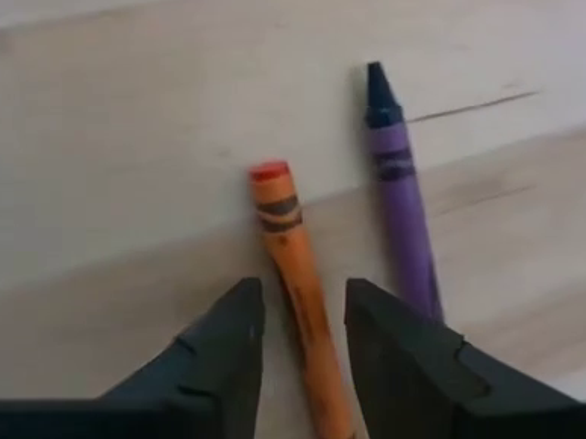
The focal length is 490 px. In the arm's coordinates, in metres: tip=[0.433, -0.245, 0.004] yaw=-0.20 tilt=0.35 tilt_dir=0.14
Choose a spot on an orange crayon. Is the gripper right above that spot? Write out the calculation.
Orange crayon: pixel (286, 239)
Going straight down, the gripper lands at: (305, 298)
Gap right in the image ≈ -0.006 m
Gap up in the image ≈ 0.015 m
Image right, in the arm's axes = (cos(yaw), sin(yaw)) = (cos(-0.20), sin(-0.20)) = (0.980, -0.199)
Image up, in the arm's axes = (-sin(yaw), cos(yaw)) = (0.199, 0.980)
Move = gap right × image right + gap up × image up = -0.006 × (0.980, -0.199) + 0.015 × (0.199, 0.980) = (-0.003, 0.016) m
Goal = tip + move = (0.433, -0.245) + (-0.003, 0.016) = (0.430, -0.229) m
Length of the move = √((-0.003)² + 0.016²) = 0.016 m
Lined up (within 0.02 m)? 0.016 < 0.02, so yes
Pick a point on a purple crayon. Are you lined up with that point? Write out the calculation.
Purple crayon: pixel (395, 186)
Going straight down, the gripper lands at: (305, 298)
Gap right in the image ≈ 0.021 m
Gap up in the image ≈ 0.025 m
Image right, in the arm's axes = (cos(yaw), sin(yaw)) = (cos(-0.20), sin(-0.20)) = (0.980, -0.199)
Image up, in the arm's axes = (-sin(yaw), cos(yaw)) = (0.199, 0.980)
Move = gap right × image right + gap up × image up = 0.021 × (0.980, -0.199) + 0.025 × (0.199, 0.980) = (0.026, 0.020) m
Goal = tip + move = (0.433, -0.245) + (0.026, 0.020) = (0.459, -0.225) m
Length of the move = √(0.026² + 0.020²) = 0.033 m
Lined up (within 0.02 m)? 0.033 ≥ 0.02, so no
